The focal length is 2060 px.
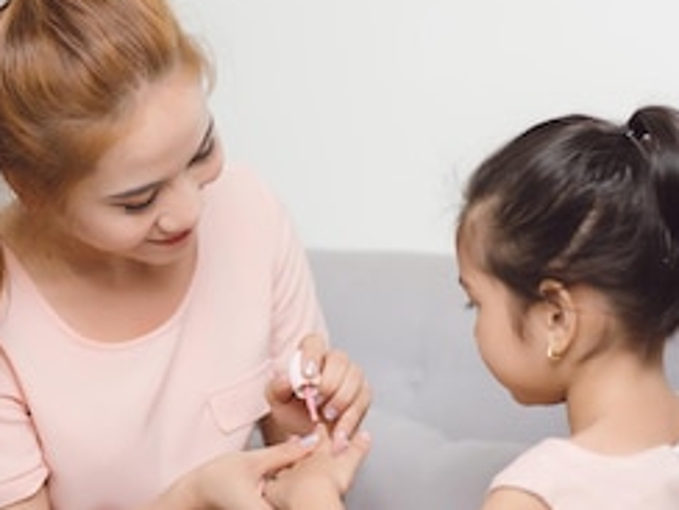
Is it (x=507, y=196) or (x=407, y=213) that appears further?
(x=407, y=213)

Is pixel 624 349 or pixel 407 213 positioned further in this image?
pixel 407 213

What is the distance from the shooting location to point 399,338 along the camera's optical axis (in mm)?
2383

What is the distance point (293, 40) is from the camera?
274cm

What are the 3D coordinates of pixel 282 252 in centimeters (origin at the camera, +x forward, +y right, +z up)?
(210, -6, 0)

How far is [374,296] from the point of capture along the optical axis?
2.41 m

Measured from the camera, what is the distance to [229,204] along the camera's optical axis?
82.6 inches

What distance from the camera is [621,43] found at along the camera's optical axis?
2469 mm

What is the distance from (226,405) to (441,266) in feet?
1.57

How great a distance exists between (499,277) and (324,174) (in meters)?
1.03

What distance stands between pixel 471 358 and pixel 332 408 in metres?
0.45

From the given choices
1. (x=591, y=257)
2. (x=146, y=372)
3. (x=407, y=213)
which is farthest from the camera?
(x=407, y=213)

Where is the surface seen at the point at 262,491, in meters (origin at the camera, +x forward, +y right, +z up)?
(1.74, -0.06, -0.20)

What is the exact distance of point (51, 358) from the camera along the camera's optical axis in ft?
6.31

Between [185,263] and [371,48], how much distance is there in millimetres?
722

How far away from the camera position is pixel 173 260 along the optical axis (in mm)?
1993

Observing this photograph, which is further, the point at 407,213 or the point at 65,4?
the point at 407,213

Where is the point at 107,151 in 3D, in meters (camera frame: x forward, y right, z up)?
(1.79, -0.20, 0.09)

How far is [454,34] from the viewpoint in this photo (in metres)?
2.60

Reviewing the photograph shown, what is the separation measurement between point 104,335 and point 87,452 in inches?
4.6

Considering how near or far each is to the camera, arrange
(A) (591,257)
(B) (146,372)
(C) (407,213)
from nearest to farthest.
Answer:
(A) (591,257) → (B) (146,372) → (C) (407,213)

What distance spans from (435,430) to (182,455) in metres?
0.42

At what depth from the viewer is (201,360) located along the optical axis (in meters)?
2.00
